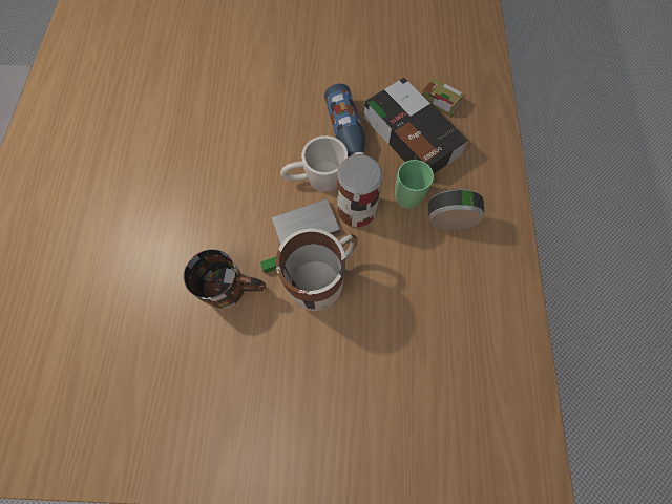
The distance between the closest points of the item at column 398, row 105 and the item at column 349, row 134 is 0.6 inches.
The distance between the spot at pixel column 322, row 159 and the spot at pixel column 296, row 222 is 5.1 inches.
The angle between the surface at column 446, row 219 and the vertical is 0 deg.
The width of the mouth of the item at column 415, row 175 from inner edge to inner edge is 2.1 inches.
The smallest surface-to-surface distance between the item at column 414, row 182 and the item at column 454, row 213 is 0.5 inches.
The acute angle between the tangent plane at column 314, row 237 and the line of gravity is 1 deg.
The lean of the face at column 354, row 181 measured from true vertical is 90 deg.
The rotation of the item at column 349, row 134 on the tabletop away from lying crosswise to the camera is 76 deg.
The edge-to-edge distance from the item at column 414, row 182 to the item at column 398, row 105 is 0.5 inches.
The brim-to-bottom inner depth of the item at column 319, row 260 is 4.4 inches.
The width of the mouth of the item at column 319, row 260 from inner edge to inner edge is 3.3 inches.
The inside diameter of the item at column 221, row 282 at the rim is 2.8 inches.
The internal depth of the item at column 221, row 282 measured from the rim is 2.9 inches.
